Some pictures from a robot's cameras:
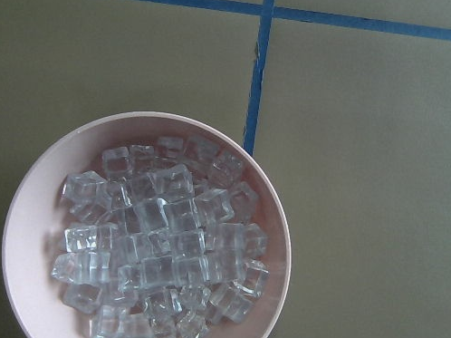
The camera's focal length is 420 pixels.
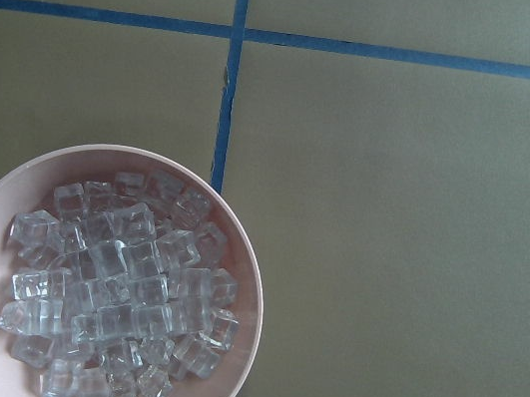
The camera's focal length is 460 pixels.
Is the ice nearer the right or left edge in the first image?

left

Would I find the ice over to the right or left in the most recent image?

left

